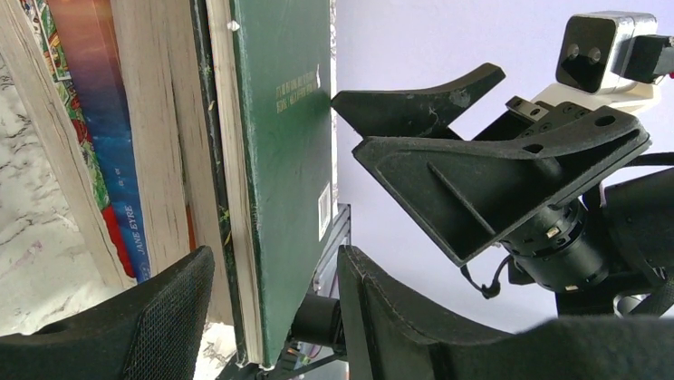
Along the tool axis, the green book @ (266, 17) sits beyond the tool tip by 6.3 cm.
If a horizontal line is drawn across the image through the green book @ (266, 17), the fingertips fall below it.
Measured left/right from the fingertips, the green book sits 0.2 cm left.
